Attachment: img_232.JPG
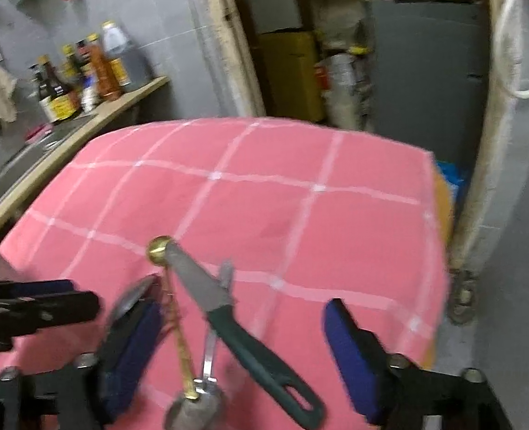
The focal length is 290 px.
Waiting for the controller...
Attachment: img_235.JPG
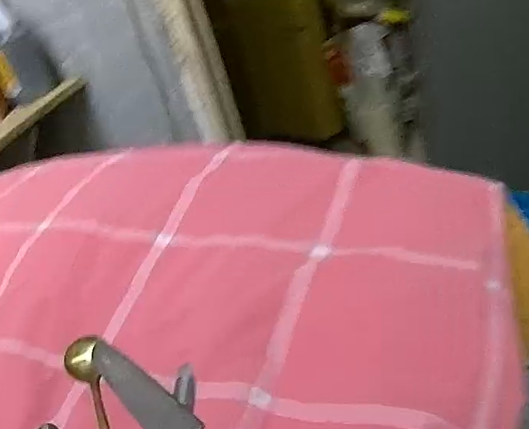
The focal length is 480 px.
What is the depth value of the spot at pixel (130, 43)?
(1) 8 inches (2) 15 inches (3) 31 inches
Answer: 3
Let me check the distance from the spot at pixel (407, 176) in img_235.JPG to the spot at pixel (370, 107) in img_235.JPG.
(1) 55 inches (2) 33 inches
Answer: 1
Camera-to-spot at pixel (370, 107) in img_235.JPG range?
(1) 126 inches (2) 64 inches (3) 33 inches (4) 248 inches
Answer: 2
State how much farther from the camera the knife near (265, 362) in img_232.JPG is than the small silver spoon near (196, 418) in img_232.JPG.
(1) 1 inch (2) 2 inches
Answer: 1
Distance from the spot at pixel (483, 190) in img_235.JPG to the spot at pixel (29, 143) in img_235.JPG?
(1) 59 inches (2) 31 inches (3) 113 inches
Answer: 2
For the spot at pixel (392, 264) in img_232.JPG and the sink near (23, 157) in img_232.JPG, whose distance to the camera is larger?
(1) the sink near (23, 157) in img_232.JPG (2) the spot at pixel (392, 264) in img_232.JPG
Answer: 1
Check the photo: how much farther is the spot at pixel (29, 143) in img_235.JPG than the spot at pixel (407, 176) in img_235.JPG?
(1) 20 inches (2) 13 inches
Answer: 1
